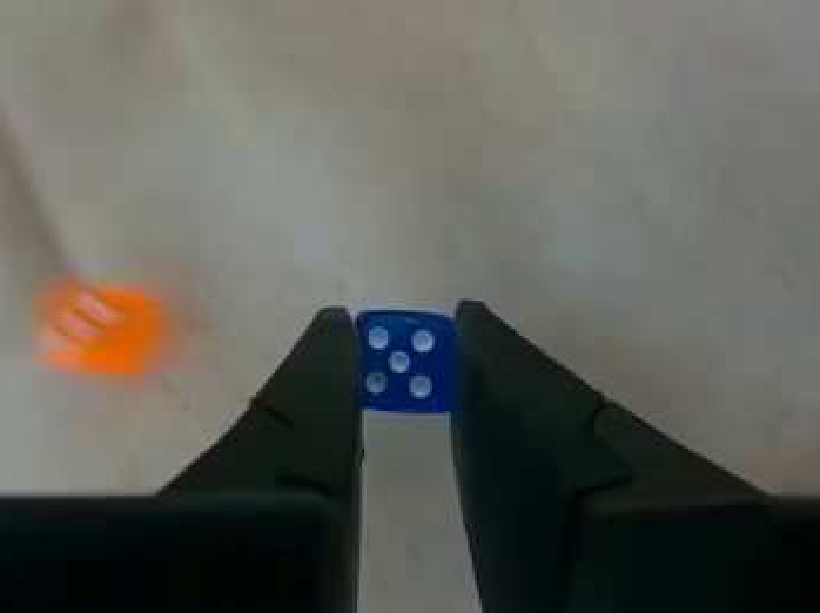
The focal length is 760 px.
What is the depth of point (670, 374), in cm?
11.3
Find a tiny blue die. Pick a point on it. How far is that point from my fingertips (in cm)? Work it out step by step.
Where the fingertips would meet: at (408, 335), depth: about 11.0 cm
Tiny blue die: at (407, 337), depth: about 10.3 cm
Forward = object depth - fingertip depth = 10.3 - 11.0 = -0.7 cm
Right of the fingertips: about -0.1 cm
Down from the fingertips: about -0.1 cm
Total distance = sqrt(forward^2 + right^2 + down^2) = sqrt((-0.7)^2 + (-0.1)^2 + (-0.1)^2) = 0.7 cm
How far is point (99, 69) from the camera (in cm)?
14.7
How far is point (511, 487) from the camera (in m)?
0.075
